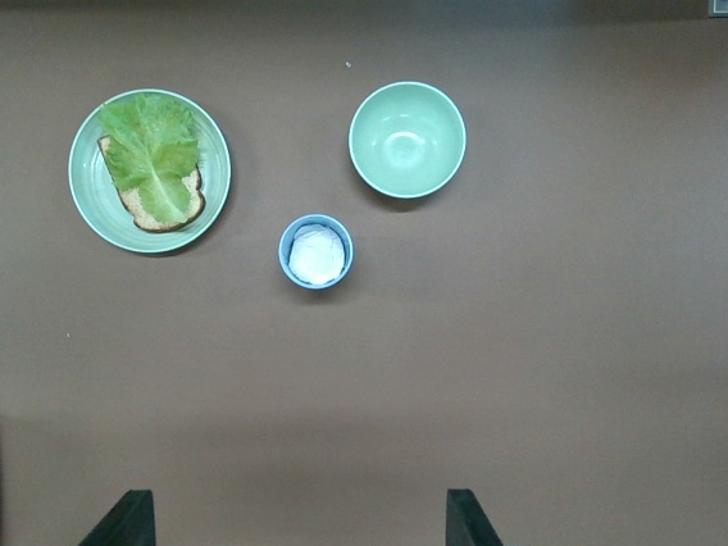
the pale green bowl at (x=408, y=131) est. width (cm) ... 13.6
